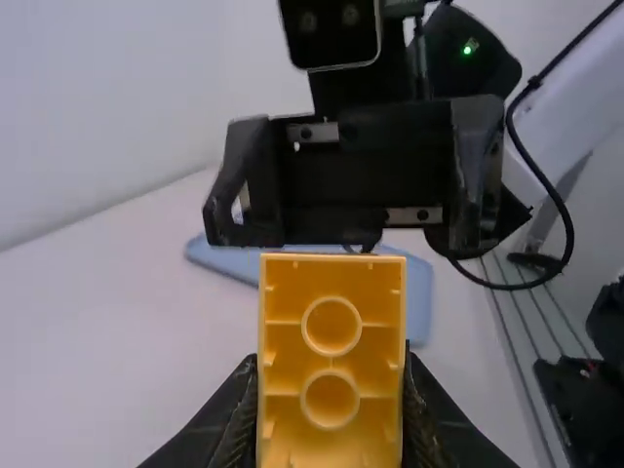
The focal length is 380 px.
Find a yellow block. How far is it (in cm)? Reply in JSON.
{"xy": [332, 309], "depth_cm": 8.4}
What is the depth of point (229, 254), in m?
0.60
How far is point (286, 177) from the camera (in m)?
0.20
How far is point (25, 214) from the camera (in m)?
0.53
